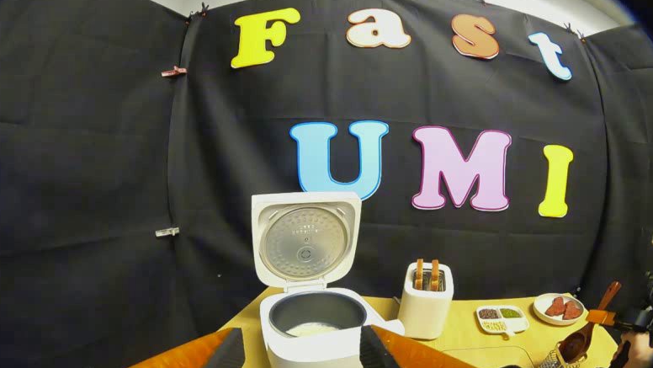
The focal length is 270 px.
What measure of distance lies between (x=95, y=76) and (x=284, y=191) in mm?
835

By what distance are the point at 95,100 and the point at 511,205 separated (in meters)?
1.42

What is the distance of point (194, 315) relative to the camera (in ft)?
2.95

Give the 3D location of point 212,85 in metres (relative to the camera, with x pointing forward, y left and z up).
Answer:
(0.949, 0.442, 0.462)

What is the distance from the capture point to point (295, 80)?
91.7cm

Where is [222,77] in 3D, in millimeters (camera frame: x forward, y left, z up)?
(947, 399, 493)

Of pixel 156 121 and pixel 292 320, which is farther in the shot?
pixel 156 121

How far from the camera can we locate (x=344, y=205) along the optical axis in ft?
1.85

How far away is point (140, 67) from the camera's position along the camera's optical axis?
755 millimetres

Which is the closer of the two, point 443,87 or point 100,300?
point 100,300

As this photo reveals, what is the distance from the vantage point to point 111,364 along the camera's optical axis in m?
0.48

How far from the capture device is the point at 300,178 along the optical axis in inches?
36.54

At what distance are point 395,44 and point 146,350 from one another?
1.60 meters

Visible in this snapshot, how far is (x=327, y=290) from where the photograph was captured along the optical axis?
57.7 centimetres

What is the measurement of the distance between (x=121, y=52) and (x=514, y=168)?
144.5 centimetres

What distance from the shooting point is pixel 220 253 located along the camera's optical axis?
968 millimetres

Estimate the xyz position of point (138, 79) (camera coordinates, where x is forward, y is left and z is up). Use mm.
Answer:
(757, 680, 470)

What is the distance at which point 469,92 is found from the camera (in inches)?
30.79

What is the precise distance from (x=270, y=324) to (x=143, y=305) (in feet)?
2.12

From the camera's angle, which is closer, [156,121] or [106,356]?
[106,356]

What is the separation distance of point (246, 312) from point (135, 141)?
30.11 inches
